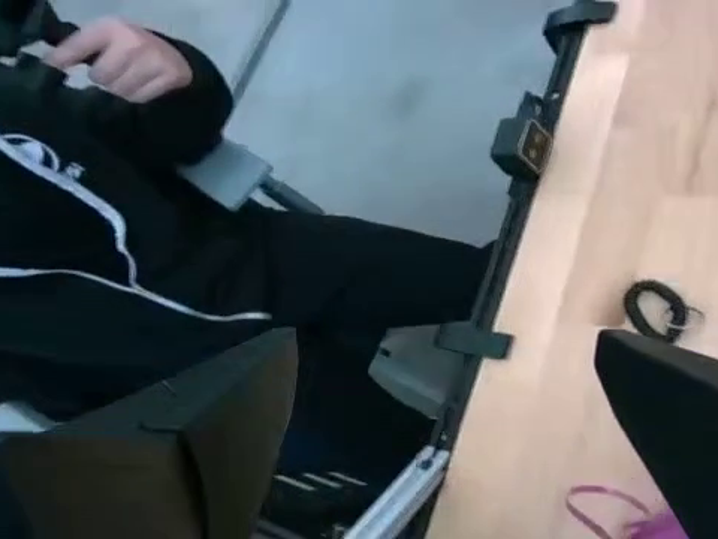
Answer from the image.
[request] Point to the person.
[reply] [50, 255]
